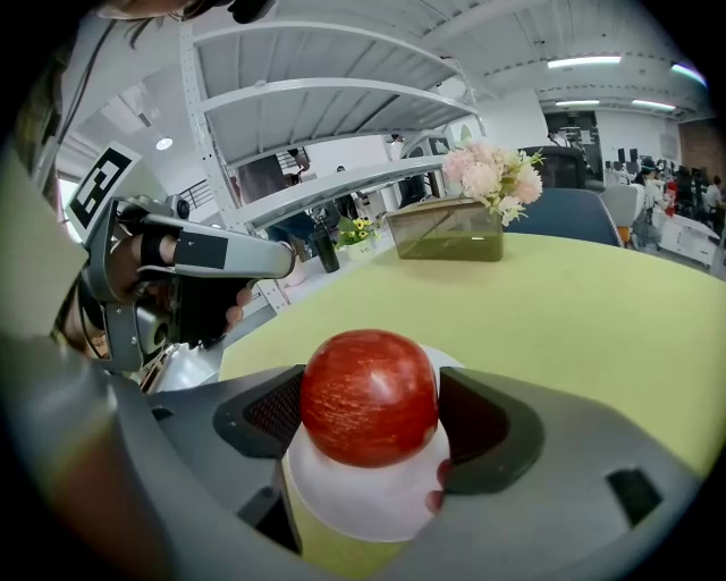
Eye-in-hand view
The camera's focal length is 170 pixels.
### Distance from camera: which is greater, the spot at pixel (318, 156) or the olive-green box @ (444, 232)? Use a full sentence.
Ranking the spot at pixel (318, 156) and the olive-green box @ (444, 232) by depth, the farther comes out as the spot at pixel (318, 156).

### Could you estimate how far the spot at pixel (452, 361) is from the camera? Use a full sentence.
Seen from the camera, the spot at pixel (452, 361) lies at a depth of 135mm.

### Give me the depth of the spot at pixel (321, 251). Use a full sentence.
From where the picture was taken, the spot at pixel (321, 251) is about 697mm away.

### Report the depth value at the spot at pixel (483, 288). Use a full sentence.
Judging by eye, the spot at pixel (483, 288) is 200mm from the camera.

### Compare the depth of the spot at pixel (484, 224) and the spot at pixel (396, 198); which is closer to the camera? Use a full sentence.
Between the spot at pixel (484, 224) and the spot at pixel (396, 198), the one that comes first in depth is the spot at pixel (484, 224).

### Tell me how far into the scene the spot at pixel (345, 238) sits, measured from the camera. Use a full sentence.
The camera is separated from the spot at pixel (345, 238) by 743mm.

